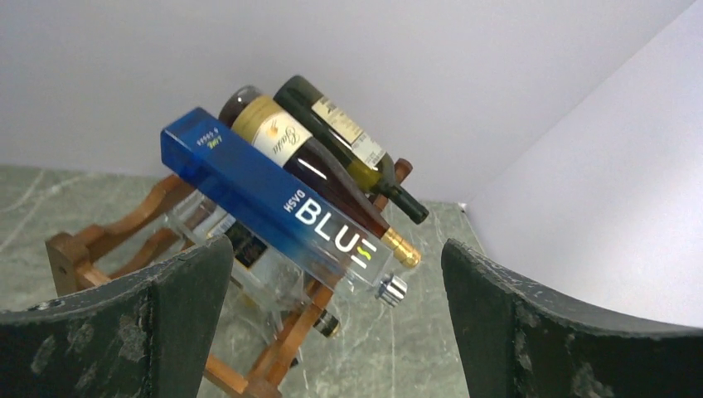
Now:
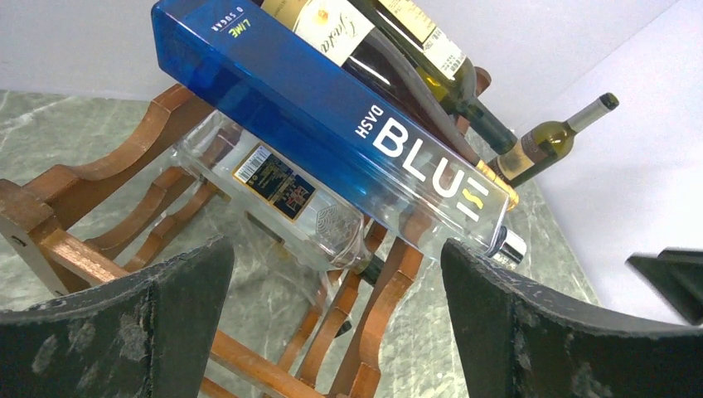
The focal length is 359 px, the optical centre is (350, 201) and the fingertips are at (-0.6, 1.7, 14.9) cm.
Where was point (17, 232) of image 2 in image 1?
[64, 263]
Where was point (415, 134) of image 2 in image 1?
[326, 209]
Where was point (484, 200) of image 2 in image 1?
[372, 254]
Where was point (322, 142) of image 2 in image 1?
[264, 215]
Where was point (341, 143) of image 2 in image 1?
[275, 216]
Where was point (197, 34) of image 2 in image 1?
[187, 146]
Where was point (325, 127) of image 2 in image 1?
[264, 205]
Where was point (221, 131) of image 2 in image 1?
[203, 203]
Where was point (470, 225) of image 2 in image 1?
[360, 271]
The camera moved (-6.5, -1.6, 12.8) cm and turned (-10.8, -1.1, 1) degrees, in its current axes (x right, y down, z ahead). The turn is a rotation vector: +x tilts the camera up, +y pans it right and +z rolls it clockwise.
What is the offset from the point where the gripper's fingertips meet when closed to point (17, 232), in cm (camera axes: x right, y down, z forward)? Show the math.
Match in image 1: (64, 263)
Lens distortion: small
Corrected for the turn = (64, 263) rotated by (10.8, 1.1, -1) degrees = (80, 199)
Disparity in x = 80 − 17 = 63 px
Pixels from centre = 80 − 350 = -270 px
Depth = (focal length × move right − pixels from centre × move ahead) ÷ disparity = (359 × (-6.5) − (-270) × 12.8) ÷ 63 = (-2333.5 − (-3456)) ÷ 63 = 1122.5 ÷ 63 = 17.8 cm
Right of the camera ≈ -16.7 cm
Down from the camera ≈ 1.6 cm
Offset = (right, down, depth) − fingertips = (-16.7, 1.6, 17.8) − (-0.6, 1.7, 14.9) = (-16.1, -0.1, 2.9) cm
Would the fingertips close on that exact spot? no
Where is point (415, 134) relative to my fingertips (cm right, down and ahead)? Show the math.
Match in image 1: (326, 209)
Lens distortion: small
Corrected for the turn = (326, 209) rotated by (10.8, 1.1, -1) degrees = (332, 141)
Disparity in x = 332 − 415 = -83 px
Pixels from centre = 332 − 350 = -18 px
Depth = (focal length × move right − pixels from centre × move ahead) ÷ disparity = (359 × (-6.5) − (-18) × 12.8) ÷ (-83) = (-2333.5 − (-230.4)) ÷ (-83) = -2103.1 ÷ (-83) = 25.3 cm
Right of the camera = (x − centre x) × depth ÷ focal length = (415 − 350) × 25.3 ÷ 359 = 4.6 cm
Down from the camera = (y − centre y) × depth ÷ focal length = (134 − 201) × 25.3 ÷ 359 = -4.7 cm
Offset = (right, down, depth) − fingertips = (4.6, -4.7, 25.3) − (-0.6, 1.7, 14.9) = (5.2, -6.4, 10.4) cm
Would the fingertips close on that exact spot? no
